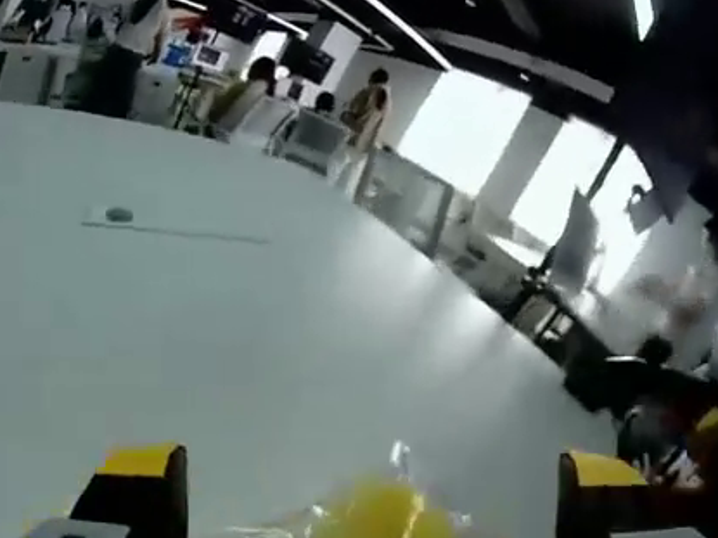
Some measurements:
Prompt: Is the camera more than 100 mm away from pixel (109, 358)? True or false?
Response: true

Prompt: What's the camera depth reading for pixel (229, 502) in mm?
Response: 173

Prompt: How far is pixel (466, 243) from where the picture was taken in mm?
Response: 1957

Prompt: What distance is pixel (559, 132) from the camera at in mm?
Response: 2866

